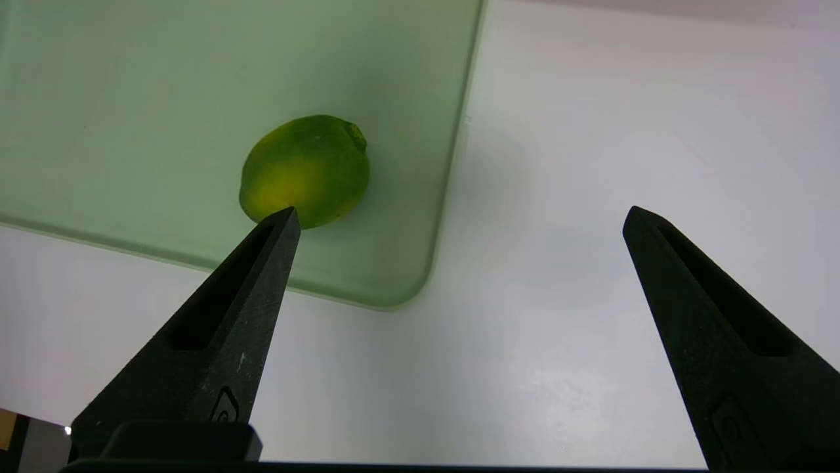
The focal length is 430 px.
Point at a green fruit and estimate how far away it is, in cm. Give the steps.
Location: (307, 168)
Edge pixels: (244, 162), (368, 178)
Span in pixels = √((368 - 244)² + (178 - 162)²) = 125 px
Physical span ≈ 7.4 cm
Depth = focal length · physical span / span in pixels = 430 · 7.4 / 125 = 25.5 cm
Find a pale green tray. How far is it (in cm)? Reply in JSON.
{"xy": [149, 84], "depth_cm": 32.3}
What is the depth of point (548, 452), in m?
0.278
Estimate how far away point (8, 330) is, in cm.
33.1
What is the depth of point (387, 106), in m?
0.300
